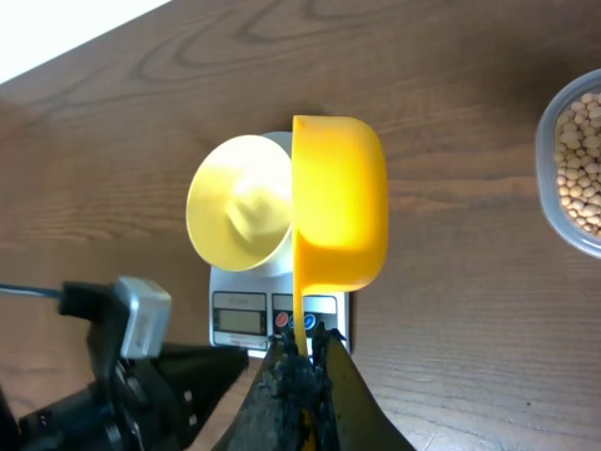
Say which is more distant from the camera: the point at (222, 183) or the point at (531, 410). the point at (222, 183)
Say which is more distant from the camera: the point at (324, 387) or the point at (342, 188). the point at (342, 188)
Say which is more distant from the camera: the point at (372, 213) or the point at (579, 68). the point at (579, 68)
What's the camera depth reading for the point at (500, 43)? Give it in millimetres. 347 mm
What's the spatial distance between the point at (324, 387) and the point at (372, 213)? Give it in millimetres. 44 mm
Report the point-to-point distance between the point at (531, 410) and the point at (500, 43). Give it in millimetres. 294 mm
